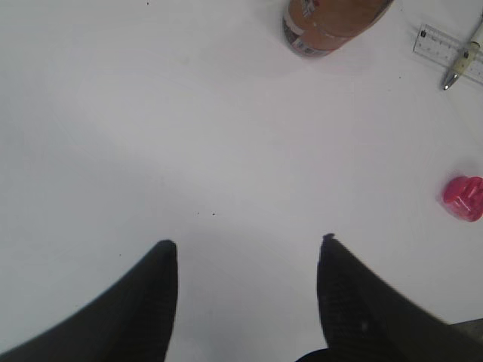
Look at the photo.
[request] Which way should you move, and how far in each direction, so you point directly at the bottle seen at column 319, row 26 in centimetres? No need to be exact. Return JSON. Count right and up as positive.
[reply] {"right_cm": 5, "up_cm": 7}
[request] How far is the bottle seen at column 319, row 26 in front of your fingers, counting only the direction they point in centimetres? No need to be exact. Return JSON.
[reply] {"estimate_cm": 19}
[request] Forward gap along the tool axis between gripper tips and the pen seen at column 470, row 50 in centimetres? No need to be exact. Return JSON.
[reply] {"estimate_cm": 27}
